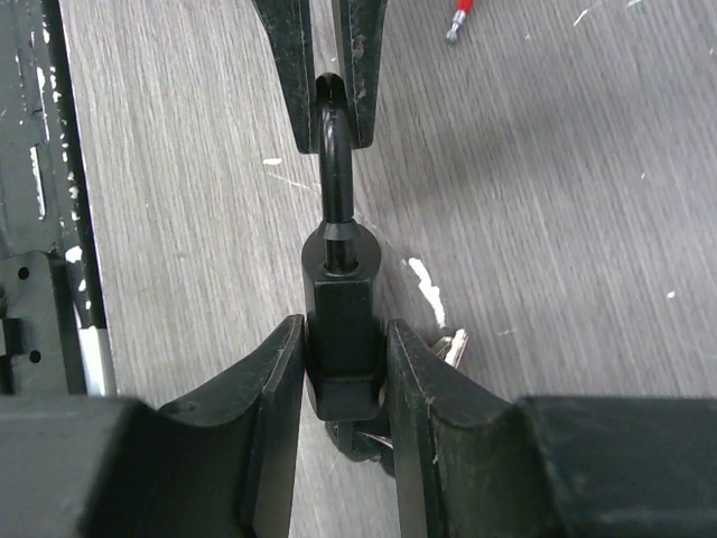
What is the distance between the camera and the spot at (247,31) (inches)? Approx. 8.1 inches
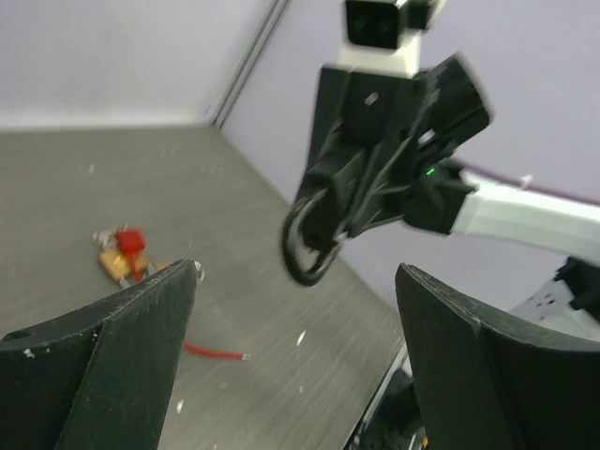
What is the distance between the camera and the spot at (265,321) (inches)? Approx. 23.7 inches
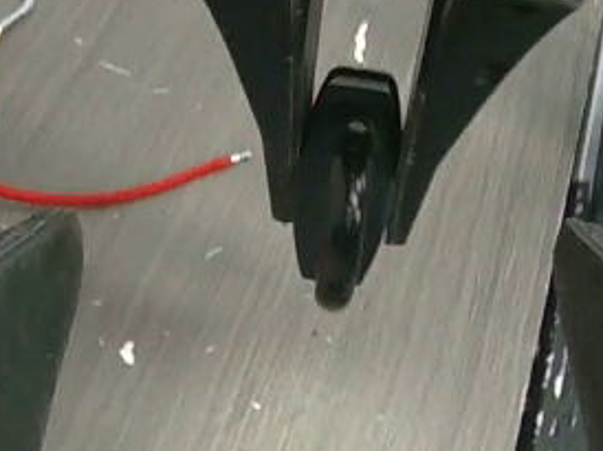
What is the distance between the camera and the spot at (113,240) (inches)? Approx. 16.5 inches
